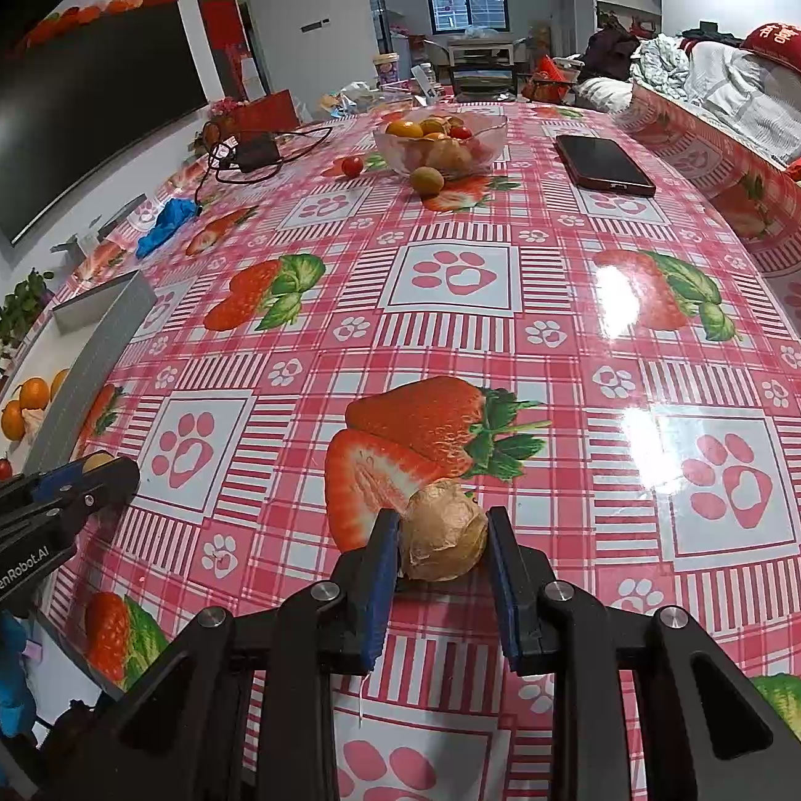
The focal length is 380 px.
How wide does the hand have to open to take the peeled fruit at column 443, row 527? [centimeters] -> It measures about 2.4 centimeters.
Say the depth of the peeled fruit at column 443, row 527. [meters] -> Somewhere near 0.099 meters.
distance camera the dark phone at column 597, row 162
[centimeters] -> It's about 28.2 centimeters away.
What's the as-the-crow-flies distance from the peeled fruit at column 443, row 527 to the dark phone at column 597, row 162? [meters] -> Roughly 0.365 meters in a straight line.
